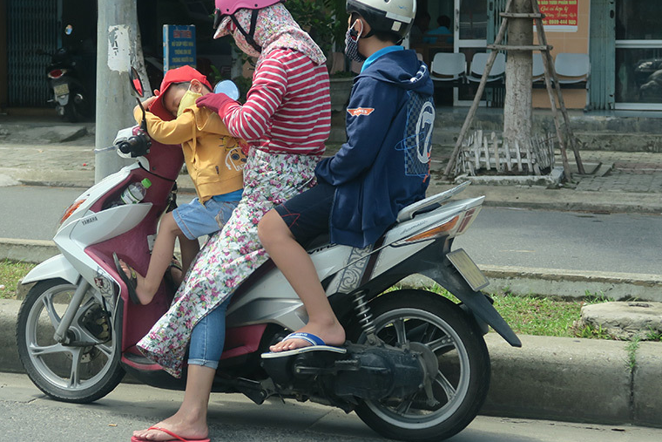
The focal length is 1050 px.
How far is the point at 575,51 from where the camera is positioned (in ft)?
49.3

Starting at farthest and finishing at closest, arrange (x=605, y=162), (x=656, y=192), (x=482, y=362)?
(x=605, y=162) > (x=656, y=192) > (x=482, y=362)

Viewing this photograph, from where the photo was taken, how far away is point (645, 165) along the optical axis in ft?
42.1

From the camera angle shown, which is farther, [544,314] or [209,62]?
[209,62]

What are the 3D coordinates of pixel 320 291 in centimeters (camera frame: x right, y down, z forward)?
(-4, 27, 398)

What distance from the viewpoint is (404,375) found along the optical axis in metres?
3.96

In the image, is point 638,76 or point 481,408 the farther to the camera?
point 638,76

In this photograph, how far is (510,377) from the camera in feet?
14.9

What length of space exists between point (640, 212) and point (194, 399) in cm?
695

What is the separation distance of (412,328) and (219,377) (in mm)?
801

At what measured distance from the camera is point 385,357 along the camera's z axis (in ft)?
13.0

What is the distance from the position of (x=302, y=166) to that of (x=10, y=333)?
73.1 inches

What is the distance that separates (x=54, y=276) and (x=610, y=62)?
12.3 m

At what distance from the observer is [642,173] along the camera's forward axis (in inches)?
480

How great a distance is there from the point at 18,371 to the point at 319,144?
201cm

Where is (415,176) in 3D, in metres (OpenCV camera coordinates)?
(0.32, -0.17, 4.04)

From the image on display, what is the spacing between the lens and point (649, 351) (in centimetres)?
448

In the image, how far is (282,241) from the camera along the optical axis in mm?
3971

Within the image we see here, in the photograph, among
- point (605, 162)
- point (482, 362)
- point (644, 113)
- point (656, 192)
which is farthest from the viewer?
point (644, 113)

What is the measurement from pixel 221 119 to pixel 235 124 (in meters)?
0.17

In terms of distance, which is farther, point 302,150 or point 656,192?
point 656,192

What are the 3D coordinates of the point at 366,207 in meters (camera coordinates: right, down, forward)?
(0.13, -0.05, 3.91)

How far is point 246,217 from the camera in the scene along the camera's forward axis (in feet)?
13.4
